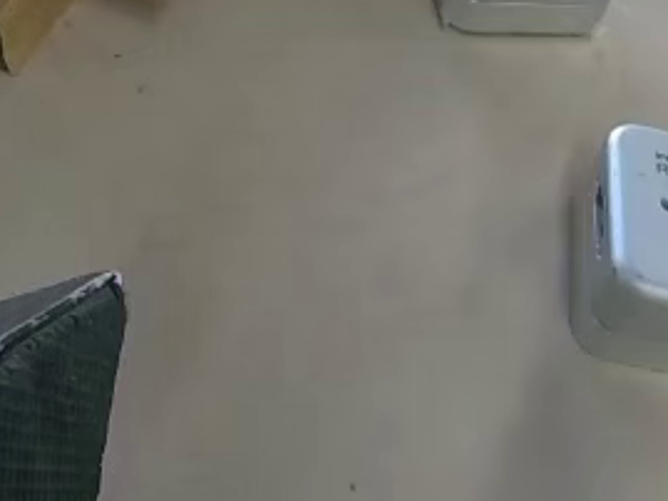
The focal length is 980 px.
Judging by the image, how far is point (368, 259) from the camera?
18.4 centimetres

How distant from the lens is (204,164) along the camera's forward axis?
19.0 centimetres

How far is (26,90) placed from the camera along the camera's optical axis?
7.66 inches

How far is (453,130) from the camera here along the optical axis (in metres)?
0.207

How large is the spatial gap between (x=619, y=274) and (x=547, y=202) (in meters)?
0.037

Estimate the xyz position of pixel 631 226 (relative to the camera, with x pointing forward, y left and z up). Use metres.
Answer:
(0.171, -0.053, 0.004)

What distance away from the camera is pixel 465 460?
0.164 meters

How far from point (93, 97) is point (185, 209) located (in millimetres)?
33

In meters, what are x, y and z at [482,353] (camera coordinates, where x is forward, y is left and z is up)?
(0.177, -0.027, -0.018)

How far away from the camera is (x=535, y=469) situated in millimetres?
165

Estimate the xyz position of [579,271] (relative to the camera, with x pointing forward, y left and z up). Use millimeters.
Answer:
(186, -47, -4)

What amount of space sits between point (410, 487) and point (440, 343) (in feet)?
0.093

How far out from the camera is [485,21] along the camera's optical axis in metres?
0.226

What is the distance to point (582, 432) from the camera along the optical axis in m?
0.170

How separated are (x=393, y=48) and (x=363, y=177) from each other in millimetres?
40

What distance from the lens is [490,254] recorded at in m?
0.190

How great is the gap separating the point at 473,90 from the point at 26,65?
0.307ft

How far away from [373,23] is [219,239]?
0.071 metres
